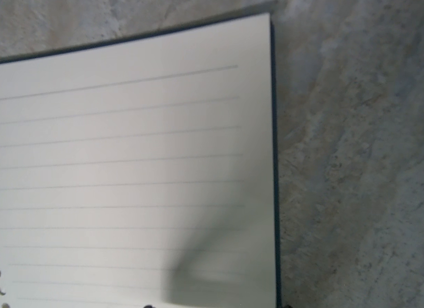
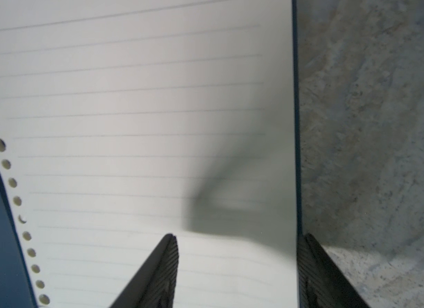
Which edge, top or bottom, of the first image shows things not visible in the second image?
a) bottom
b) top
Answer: b) top
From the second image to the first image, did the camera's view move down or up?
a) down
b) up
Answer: b) up
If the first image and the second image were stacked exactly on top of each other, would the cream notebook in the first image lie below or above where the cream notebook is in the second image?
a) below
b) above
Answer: a) below
